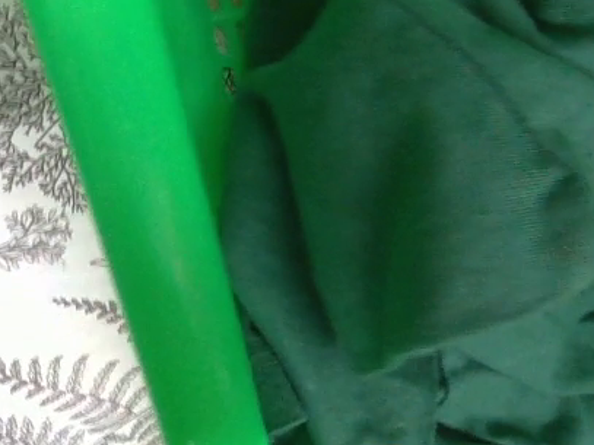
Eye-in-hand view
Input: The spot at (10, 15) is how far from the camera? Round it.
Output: Close to 15 cm.
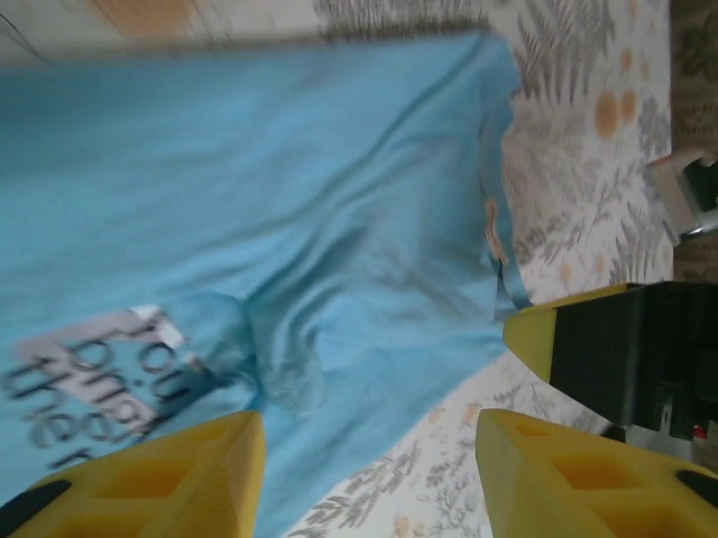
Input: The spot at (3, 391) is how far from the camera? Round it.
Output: Close to 15 cm.
